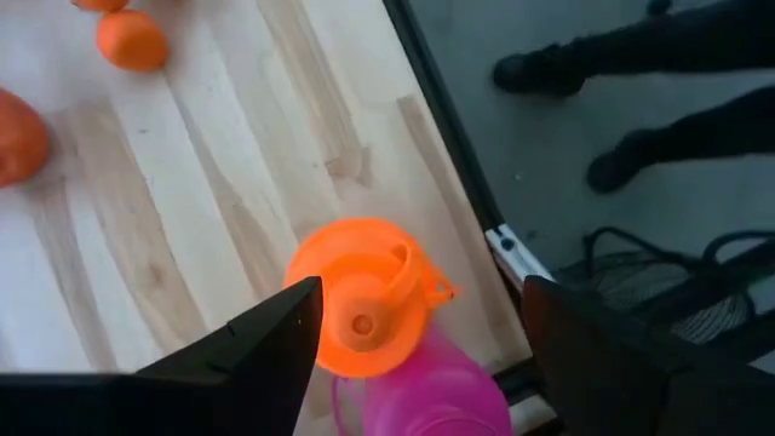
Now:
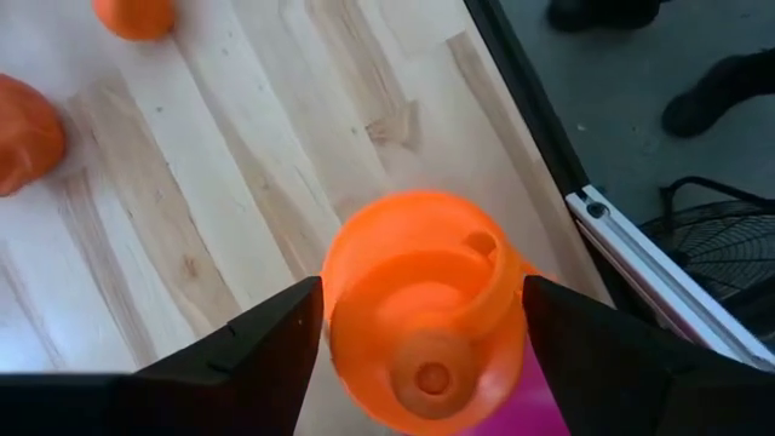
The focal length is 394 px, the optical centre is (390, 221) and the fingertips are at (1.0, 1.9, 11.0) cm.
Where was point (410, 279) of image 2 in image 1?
[355, 272]
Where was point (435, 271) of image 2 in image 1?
[371, 268]
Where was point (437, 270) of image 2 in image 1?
[373, 267]
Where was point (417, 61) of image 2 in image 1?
[372, 113]
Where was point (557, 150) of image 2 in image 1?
[480, 195]
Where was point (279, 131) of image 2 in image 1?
[249, 159]
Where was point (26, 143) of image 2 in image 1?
[16, 152]
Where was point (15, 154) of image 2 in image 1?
[4, 161]
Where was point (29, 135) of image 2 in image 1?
[20, 145]
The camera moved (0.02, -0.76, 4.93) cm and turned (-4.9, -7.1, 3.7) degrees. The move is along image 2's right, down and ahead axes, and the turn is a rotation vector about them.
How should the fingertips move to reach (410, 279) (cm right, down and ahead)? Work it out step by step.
In image 1: (355, 272)
Lens distortion: small
With the camera's turn undone = (355, 272) rotated by (4.9, 7.1, -3.7) degrees = (406, 238)
Disparity in y = 238 − 279 = -41 px
Pixels from centre = 238 − 221 = 17 px
Depth = (focal length × move down − pixels from centre × move ahead) ÷ disparity = (394 × (-0.76) − 17 × 4.93) ÷ (-41) = (-299.44 − 83.81) ÷ (-41) = -383.25 ÷ (-41) = 9.3 cm
Right of the camera = (x − centre x) × depth ÷ focal length = (410 − 390) × 9.3 ÷ 394 = 0.5 cm
Down from the camera = (y − centre y) × depth ÷ focal length = (279 − 221) × 9.3 ÷ 394 = 1.4 cm
Offset = (right, down, depth) − fingertips = (0.5, 1.4, 9.3) − (1.0, 1.9, 11.0) = (-0.5, -0.5, -1.7) cm
Between the fingers? maybe
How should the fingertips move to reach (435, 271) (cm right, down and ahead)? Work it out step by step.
In image 1: (371, 268)
Lens distortion: small
With the camera's turn undone = (371, 268) rotated by (4.9, 7.1, -3.7) degrees = (422, 234)
Disparity in y = 234 − 271 = -37 px
Pixels from centre = 234 − 221 = 13 px
Depth = (focal length × move down − pixels from centre × move ahead) ÷ disparity = (394 × (-0.76) − 13 × 4.93) ÷ (-37) = (-299.44 − 64.09) ÷ (-37) = -363.53 ÷ (-37) = 9.8 cm
Right of the camera = (x − centre x) × depth ÷ focal length = (435 − 390) × 9.8 ÷ 394 = 1.1 cm
Down from the camera = (y − centre y) × depth ÷ focal length = (271 − 221) × 9.8 ÷ 394 = 1.2 cm
Offset = (right, down, depth) − fingertips = (1.1, 1.2, 9.8) − (1.0, 1.9, 11.0) = (0.1, -0.7, -1.2) cm
Between the fingers? maybe
